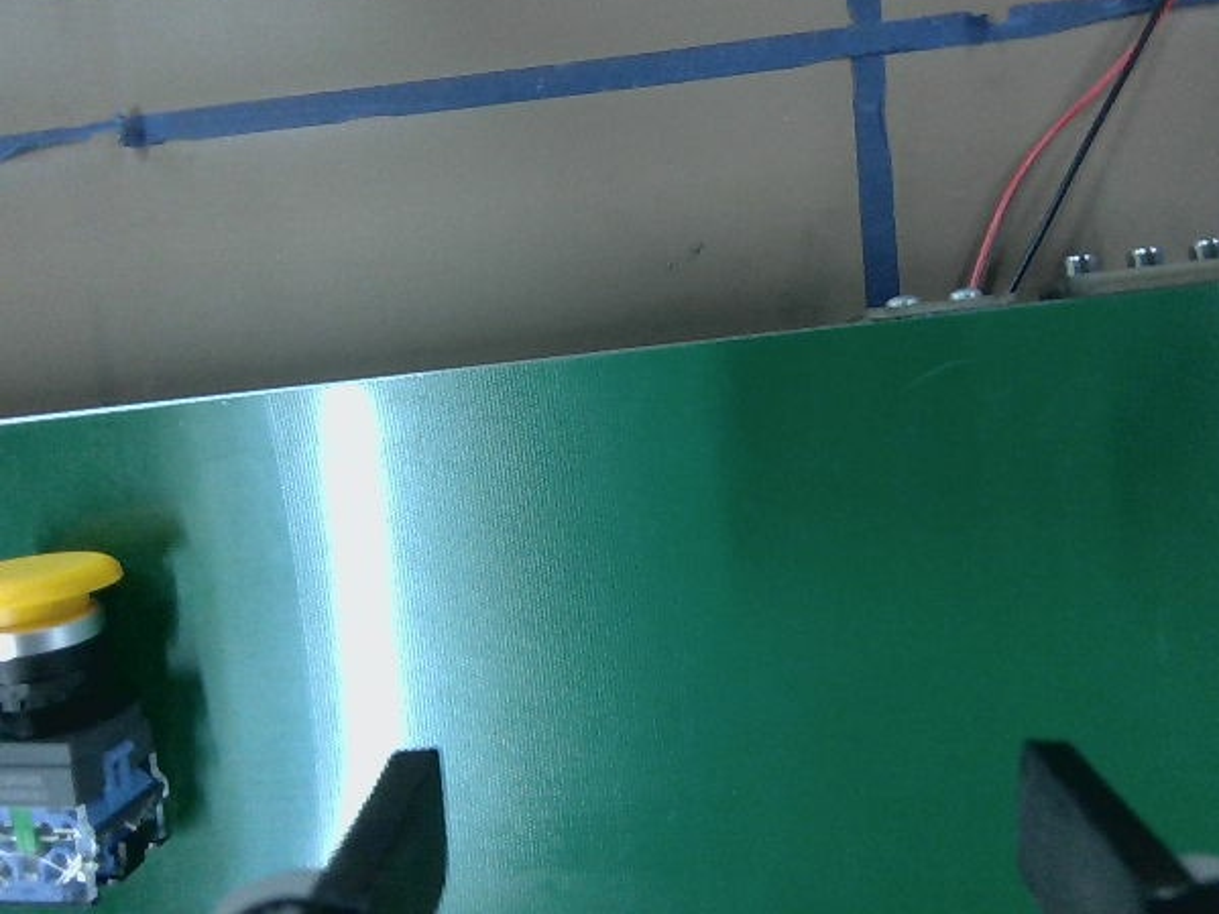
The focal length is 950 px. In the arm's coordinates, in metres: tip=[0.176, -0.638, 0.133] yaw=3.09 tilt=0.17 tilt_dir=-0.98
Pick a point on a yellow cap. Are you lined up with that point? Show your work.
Yellow cap: at (47, 589)
Where the gripper would land: (735, 670)
Error right in the image: about -0.165 m
Error up in the image: about 0.023 m
Image right, in the arm's axes = (cos(yaw), sin(yaw)) = (cos(3.09), sin(3.09)) = (-0.999, 0.052)
Image up, in the arm's axes = (-sin(yaw), cos(yaw)) = (-0.052, -0.999)
Move = error right * image right + error up * image up = -0.165 * (-0.999, 0.052) + 0.023 * (-0.052, -0.999) = (0.164, -0.032) m
Target = tip + move = (0.176, -0.638) + (0.164, -0.032) = (0.340, -0.670) m
Length of the move = sqrt(0.164^2 + (-0.032)^2) = 0.167 m
Lined up (within 0.02 m)? 0.167 >= 0.02, so no
